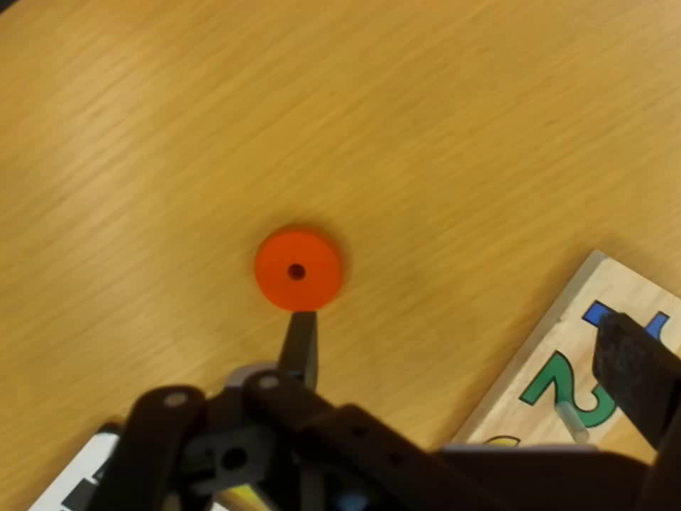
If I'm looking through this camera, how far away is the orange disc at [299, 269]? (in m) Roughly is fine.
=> 0.22
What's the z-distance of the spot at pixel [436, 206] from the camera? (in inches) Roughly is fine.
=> 8
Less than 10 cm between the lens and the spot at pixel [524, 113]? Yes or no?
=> No
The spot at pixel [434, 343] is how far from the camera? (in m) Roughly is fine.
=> 0.24
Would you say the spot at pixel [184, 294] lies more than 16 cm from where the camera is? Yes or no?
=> Yes
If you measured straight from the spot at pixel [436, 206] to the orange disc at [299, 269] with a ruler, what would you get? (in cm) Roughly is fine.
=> 6
